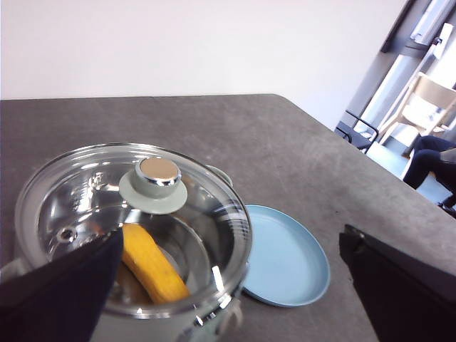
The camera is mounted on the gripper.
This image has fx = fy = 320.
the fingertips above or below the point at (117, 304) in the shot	above
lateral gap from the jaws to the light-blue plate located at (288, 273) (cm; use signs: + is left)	-8.9
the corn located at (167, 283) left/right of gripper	left
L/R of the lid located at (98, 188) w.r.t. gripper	left
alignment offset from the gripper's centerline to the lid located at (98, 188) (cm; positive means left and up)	16.3, -8.5
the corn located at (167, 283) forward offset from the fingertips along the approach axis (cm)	15.7
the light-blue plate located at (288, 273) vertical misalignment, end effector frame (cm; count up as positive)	-26.4
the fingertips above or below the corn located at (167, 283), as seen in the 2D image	above
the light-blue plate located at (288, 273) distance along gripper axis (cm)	31.3
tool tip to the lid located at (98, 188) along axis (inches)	9.7
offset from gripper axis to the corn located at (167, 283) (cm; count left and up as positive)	6.8, -15.3
